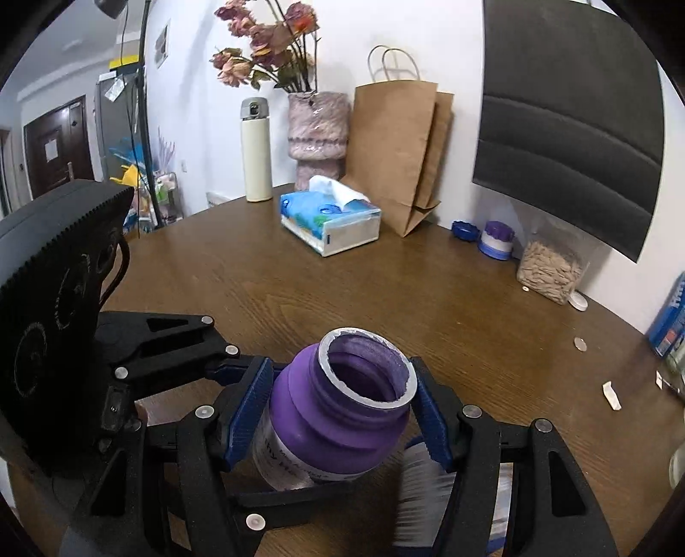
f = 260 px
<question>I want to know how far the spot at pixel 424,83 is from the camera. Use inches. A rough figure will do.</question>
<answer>12 inches.</answer>
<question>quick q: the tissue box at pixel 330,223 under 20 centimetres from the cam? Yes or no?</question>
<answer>No</answer>
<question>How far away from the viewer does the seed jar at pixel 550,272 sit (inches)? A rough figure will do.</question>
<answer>Around 11 inches.</answer>
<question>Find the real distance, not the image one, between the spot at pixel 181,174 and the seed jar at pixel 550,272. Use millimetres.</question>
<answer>Straight line: 1824 millimetres.</answer>
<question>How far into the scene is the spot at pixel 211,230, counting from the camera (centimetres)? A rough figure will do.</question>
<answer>Roughly 42 centimetres from the viewpoint.</answer>
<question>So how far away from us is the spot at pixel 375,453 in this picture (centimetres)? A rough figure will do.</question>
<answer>9 centimetres from the camera.</answer>
